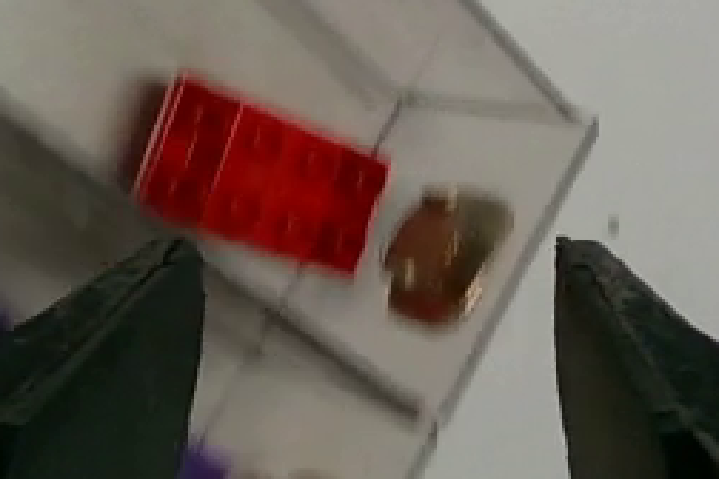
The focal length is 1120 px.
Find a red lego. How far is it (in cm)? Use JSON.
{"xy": [229, 169], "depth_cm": 24.8}
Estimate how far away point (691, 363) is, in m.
0.098
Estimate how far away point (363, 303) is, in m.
0.271
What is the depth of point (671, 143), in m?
0.394
